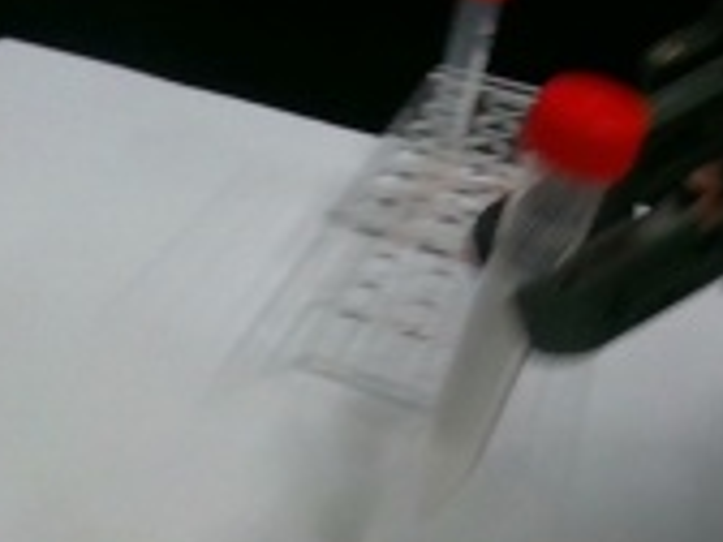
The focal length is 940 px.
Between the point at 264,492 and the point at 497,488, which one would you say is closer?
the point at 264,492

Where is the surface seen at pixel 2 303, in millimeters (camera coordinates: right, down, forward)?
(-150, 13, 377)

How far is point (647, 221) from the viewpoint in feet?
0.651

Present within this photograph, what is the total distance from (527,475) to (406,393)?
57 mm

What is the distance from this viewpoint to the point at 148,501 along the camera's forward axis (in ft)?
0.998

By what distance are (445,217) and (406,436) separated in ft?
0.273

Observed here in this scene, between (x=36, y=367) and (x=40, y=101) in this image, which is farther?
(x=40, y=101)

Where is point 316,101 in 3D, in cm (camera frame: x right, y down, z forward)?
(-5.7, -19.8, 113.0)

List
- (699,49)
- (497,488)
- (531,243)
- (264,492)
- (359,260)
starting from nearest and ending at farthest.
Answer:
(531,243) < (699,49) < (264,492) < (497,488) < (359,260)

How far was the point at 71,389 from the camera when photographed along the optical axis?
342mm

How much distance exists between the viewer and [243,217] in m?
0.463

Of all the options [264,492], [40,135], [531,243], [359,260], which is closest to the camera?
[531,243]

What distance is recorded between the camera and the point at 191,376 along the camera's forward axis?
360mm

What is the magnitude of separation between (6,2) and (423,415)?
47.04 inches

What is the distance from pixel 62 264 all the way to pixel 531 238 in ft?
0.887

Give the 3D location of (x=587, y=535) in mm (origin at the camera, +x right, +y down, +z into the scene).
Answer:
(78, 92, 326)

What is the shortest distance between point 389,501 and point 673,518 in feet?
0.341

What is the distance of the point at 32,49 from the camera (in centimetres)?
58.8

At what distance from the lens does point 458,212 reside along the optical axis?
360 mm

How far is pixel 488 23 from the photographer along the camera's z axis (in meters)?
0.427

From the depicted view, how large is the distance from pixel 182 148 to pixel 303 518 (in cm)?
26.3

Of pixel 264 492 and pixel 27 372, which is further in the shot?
pixel 27 372

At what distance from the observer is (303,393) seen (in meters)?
0.364
